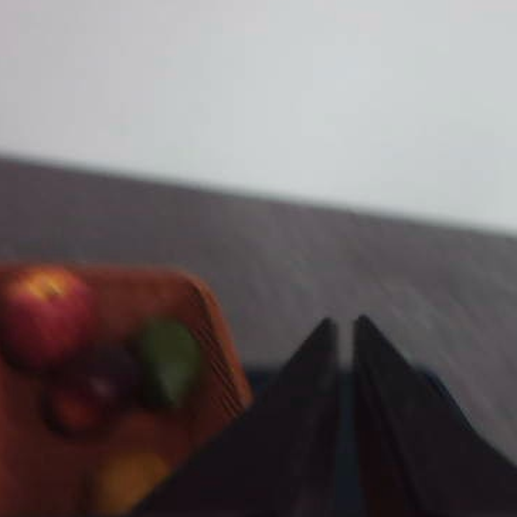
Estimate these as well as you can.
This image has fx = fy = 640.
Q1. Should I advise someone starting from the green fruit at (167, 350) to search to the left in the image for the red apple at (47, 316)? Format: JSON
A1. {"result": "yes"}

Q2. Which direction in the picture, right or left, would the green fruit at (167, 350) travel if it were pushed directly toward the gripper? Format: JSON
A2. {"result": "right"}

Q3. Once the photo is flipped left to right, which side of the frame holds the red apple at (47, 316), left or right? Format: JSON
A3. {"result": "right"}

